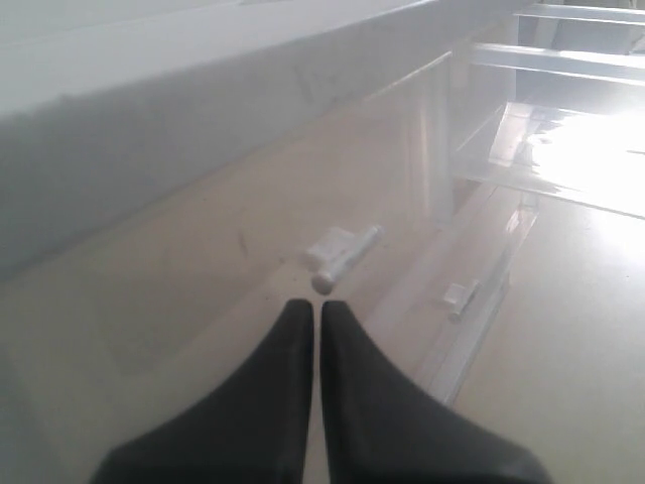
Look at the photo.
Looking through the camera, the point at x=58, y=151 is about 6 cm away.
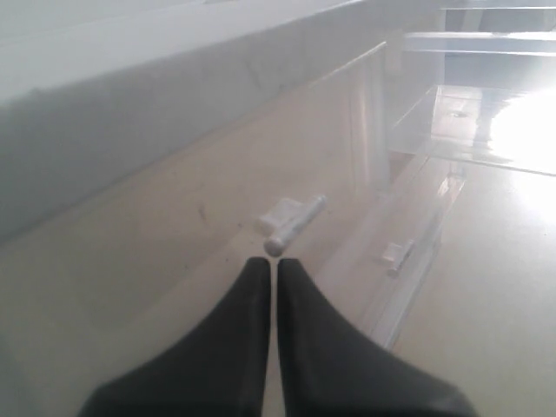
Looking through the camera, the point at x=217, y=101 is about 9 cm away.
